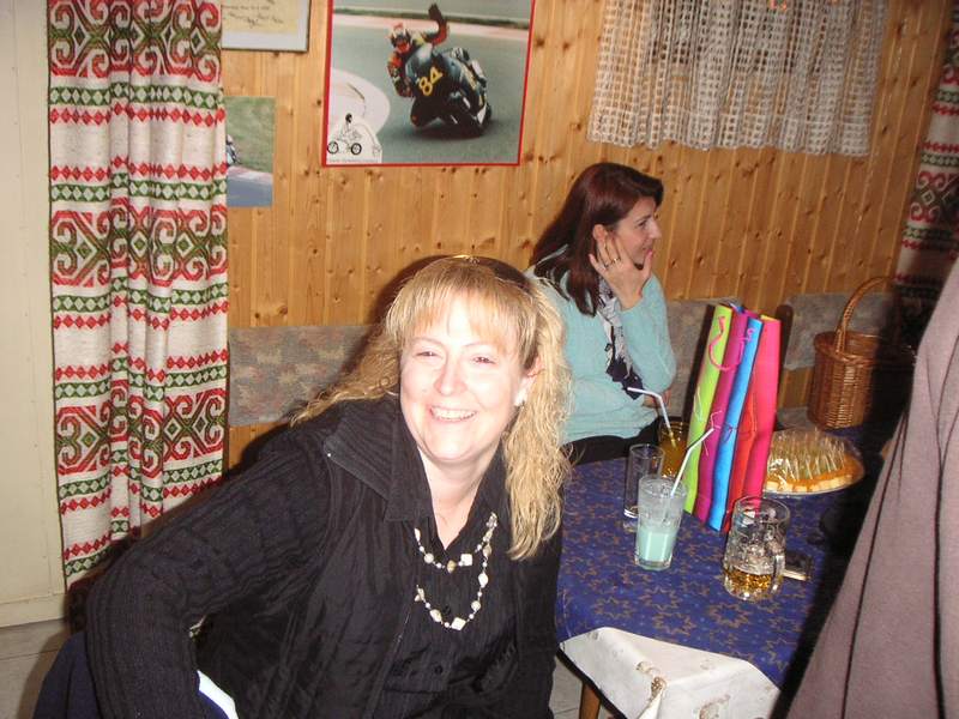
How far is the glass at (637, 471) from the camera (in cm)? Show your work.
Endpoints: (642, 444), (634, 531)
Physical size ≈ 15.4 cm
Size in the image = √((642 - 634)² + (531 - 444)²) = 87 px
Focal length ≈ 1050 px
Depth = focal length · physical size / size in the image = 1050 · 15.4 / 87 = 185.9 cm
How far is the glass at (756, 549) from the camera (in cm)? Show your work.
Endpoints: (761, 497), (749, 601)
Physical size ≈ 16.1 cm
Size in the image = √((761 - 749)² + (601 - 497)²) = 105 px
Depth = focal length · physical size / size in the image = 1050 · 16.1 / 105 = 161.0 cm
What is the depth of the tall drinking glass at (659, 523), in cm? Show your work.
Endpoints: (663, 476), (654, 570)
Physical size ≈ 15.0 cm
Size in the image = √((663 - 654)² + (570 - 476)²) = 94 px
Depth = focal length · physical size / size in the image = 1050 · 15.0 / 94 = 167.6 cm
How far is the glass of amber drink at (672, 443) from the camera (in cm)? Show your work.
Endpoints: (674, 417), (672, 477)
Physical size ≈ 11.0 cm
Size in the image = √((674 - 672)² + (477 - 417)²) = 60 px
Depth = focal length · physical size / size in the image = 1050 · 11.0 / 60 = 192.5 cm
